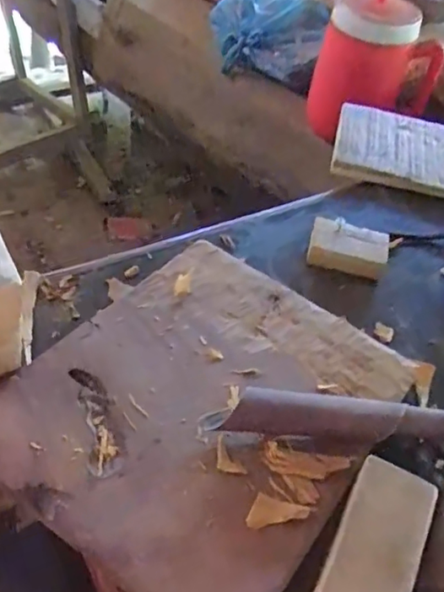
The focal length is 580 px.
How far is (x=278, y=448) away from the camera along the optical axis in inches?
15.02

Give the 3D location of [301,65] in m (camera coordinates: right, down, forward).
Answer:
(0.143, -0.413, 1.055)

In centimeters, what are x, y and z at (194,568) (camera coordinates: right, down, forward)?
(-1.6, 16.0, 33.6)

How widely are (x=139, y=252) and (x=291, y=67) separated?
0.67m

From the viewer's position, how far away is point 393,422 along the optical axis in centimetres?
39.9

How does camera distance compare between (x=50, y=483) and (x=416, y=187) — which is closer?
(x=50, y=483)

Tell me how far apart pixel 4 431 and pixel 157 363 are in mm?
114

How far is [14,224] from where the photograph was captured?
5.443 feet

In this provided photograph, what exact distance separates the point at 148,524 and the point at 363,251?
12.38 inches

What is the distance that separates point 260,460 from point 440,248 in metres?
0.32

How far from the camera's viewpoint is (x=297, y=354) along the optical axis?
44.7 cm

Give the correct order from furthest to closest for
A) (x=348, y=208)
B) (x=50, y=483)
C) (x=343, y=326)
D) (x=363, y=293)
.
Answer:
1. (x=348, y=208)
2. (x=363, y=293)
3. (x=343, y=326)
4. (x=50, y=483)

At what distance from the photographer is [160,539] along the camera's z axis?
13.59 inches

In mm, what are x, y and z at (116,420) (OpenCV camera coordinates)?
(-73, 85, 394)

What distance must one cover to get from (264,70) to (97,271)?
0.72 m

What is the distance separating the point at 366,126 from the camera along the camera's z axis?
0.70 meters

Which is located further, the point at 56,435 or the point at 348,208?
the point at 348,208

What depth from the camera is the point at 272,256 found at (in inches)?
21.75

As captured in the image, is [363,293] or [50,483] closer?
[50,483]

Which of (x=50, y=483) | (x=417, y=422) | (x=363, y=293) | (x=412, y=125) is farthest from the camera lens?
(x=412, y=125)

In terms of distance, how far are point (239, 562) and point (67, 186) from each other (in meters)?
1.48

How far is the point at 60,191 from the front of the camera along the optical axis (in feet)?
5.49

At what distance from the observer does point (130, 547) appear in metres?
0.34
